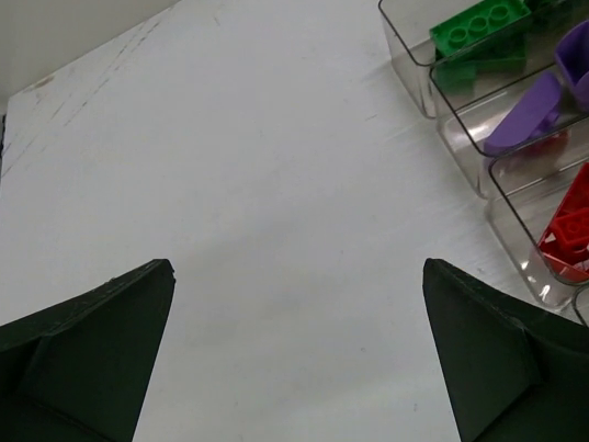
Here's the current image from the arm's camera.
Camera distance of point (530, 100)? Approx. 266 millimeters
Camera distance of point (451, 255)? Approx. 278 millimeters
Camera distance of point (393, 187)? Approx. 312 millimeters
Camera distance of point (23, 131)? Approx. 510 millimeters
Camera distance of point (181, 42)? Approx. 468 millimeters
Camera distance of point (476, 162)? Approx. 258 millimeters
